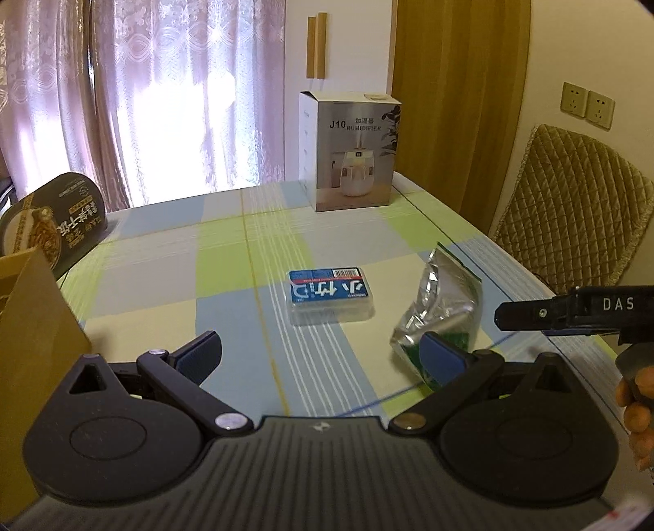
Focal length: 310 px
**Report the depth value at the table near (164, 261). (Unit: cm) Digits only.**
37

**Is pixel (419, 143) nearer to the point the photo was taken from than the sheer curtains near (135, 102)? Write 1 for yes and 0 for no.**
1

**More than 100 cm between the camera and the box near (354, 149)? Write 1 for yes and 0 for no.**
0

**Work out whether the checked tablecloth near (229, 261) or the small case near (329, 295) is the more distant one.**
checked tablecloth

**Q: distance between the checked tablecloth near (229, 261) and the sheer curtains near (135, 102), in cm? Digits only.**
110

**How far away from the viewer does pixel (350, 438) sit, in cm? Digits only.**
6

